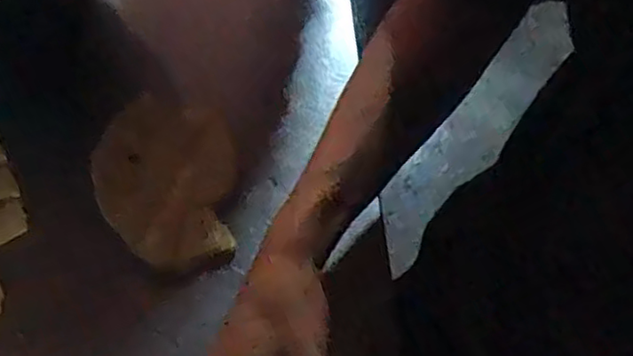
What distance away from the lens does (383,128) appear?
41.7 cm

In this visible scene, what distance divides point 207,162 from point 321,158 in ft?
0.544

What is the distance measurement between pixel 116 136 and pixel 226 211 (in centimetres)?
11.3

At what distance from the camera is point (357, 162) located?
40.7 cm

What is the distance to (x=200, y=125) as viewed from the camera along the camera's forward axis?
0.565 meters

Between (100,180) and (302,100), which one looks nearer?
(100,180)

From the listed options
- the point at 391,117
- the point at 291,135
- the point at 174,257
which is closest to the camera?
the point at 391,117

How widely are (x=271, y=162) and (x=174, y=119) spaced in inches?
3.62

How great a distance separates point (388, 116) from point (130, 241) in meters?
0.237

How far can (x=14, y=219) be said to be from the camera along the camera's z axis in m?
0.522

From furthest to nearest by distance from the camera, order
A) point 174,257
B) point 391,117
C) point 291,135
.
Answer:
point 291,135 → point 174,257 → point 391,117

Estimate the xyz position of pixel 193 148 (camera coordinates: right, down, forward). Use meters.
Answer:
(-0.106, -0.025, 0.555)

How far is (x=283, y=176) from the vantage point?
557 mm

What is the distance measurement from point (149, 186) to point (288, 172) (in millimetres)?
118

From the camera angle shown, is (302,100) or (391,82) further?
(302,100)

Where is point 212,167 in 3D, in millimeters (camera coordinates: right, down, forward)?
(-89, -9, 552)

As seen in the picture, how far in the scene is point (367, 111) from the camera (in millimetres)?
424

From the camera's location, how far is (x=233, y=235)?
52.8 centimetres

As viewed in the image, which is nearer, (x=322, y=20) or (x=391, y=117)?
(x=391, y=117)

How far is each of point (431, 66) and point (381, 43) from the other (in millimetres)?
37

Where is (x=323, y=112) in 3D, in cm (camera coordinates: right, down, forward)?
(0.6, -5.9, 58.7)

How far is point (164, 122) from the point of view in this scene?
1.824 ft

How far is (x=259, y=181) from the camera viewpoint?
553mm
